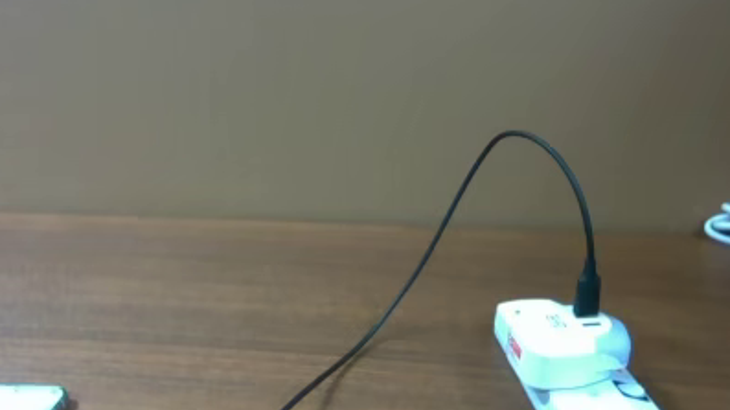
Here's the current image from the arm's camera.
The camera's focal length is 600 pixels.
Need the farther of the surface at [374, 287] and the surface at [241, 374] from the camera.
surface at [374, 287]
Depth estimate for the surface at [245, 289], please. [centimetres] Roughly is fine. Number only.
51
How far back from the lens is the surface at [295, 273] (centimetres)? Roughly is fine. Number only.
54
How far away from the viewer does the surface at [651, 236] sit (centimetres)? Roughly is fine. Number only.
62
